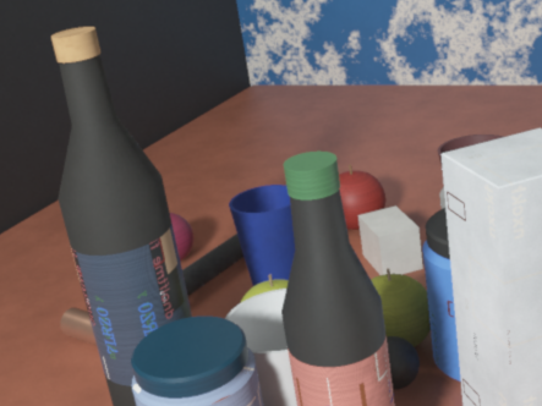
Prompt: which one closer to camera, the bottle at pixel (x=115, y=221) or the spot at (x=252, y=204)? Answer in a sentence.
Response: That would be the bottle at pixel (x=115, y=221).

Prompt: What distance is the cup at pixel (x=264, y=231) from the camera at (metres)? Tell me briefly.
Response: 0.747 m from the camera.

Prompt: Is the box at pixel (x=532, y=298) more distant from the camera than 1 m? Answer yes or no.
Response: No

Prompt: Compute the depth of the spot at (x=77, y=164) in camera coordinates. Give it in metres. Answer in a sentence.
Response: I'd estimate 0.580 m.

